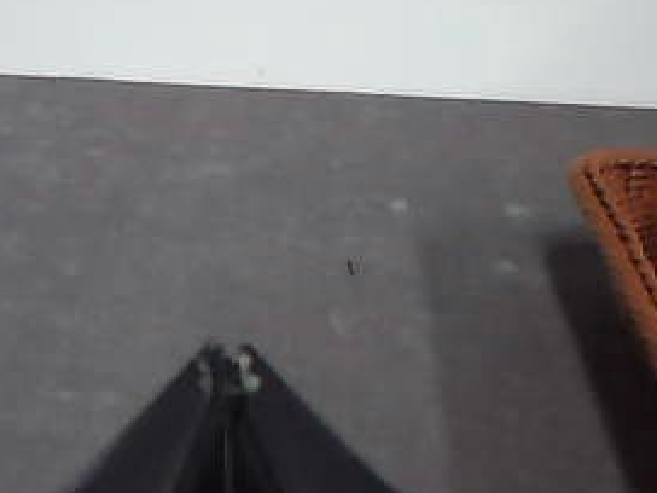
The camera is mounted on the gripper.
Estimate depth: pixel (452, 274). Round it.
54 cm.
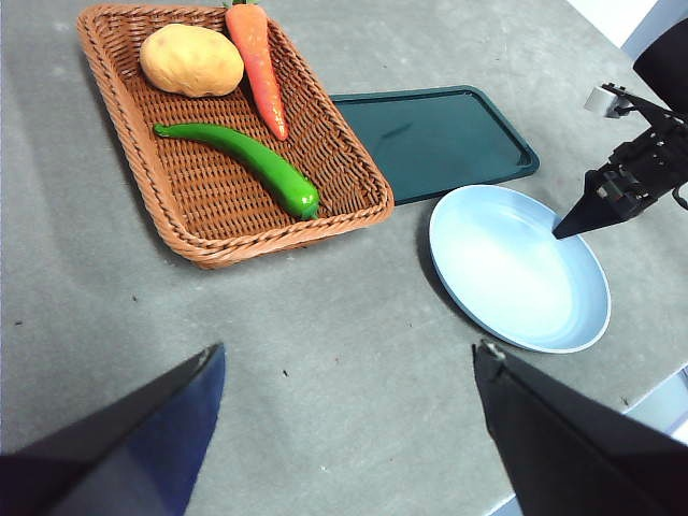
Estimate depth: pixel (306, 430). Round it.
35 cm.
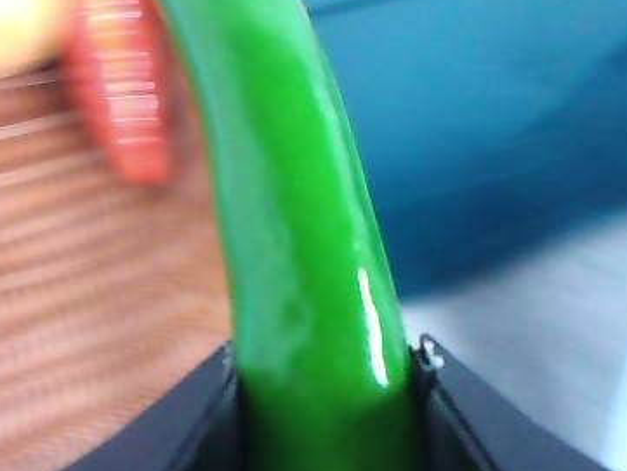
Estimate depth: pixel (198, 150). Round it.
36 cm.
